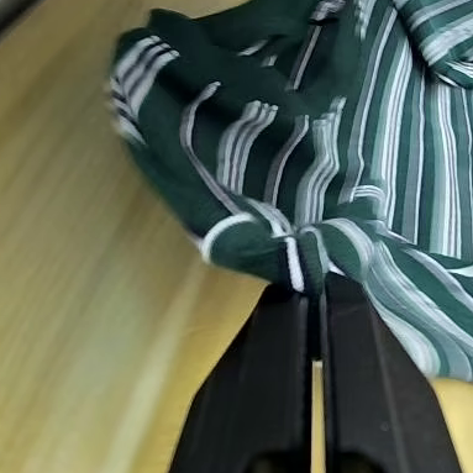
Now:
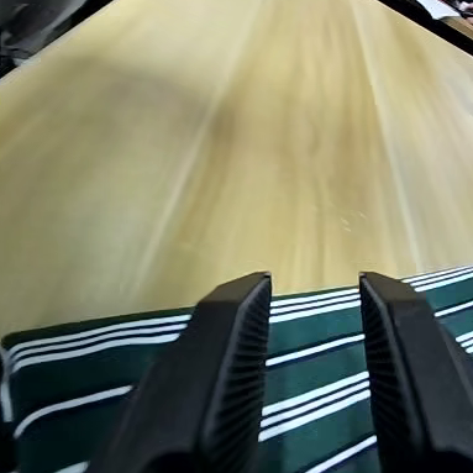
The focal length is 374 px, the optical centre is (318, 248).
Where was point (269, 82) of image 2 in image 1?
out of view
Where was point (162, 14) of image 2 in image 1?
out of view
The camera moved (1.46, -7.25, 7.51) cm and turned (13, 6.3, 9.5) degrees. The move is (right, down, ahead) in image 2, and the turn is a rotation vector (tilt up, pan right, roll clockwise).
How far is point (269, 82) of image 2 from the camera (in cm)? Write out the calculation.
In image 1: out of view, so can't triangulate
Estimated depth ≈ 29.9 cm
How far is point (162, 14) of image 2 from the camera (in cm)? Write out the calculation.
In image 1: out of view, so can't triangulate
Estimated depth ≈ 29.8 cm
